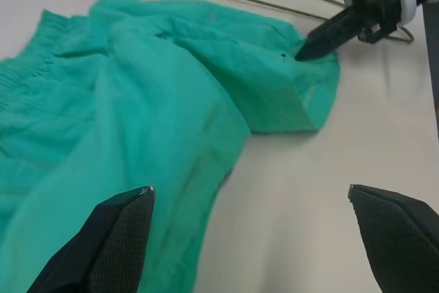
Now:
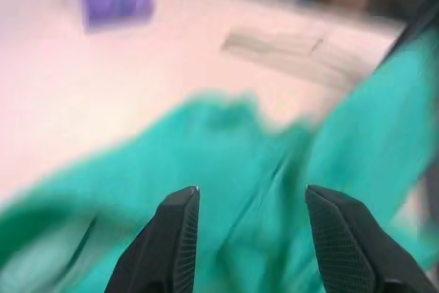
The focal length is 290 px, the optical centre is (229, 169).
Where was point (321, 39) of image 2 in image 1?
out of view
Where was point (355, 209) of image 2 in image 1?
on the gripper
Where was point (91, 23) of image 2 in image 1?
out of view
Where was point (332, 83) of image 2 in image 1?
hidden
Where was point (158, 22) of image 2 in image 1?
out of view
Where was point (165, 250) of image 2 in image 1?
on the gripper
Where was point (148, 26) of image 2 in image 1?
out of view
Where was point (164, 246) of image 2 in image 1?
on the gripper
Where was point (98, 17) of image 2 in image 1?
out of view
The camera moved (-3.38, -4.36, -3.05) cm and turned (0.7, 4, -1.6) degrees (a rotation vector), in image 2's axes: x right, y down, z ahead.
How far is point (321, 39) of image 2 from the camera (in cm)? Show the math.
In image 1: out of view, so can't triangulate
Depth ~ 46.9 cm
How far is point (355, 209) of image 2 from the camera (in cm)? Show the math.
In image 1: it moves with the camera, so can't triangulate
Depth ~ 7.5 cm
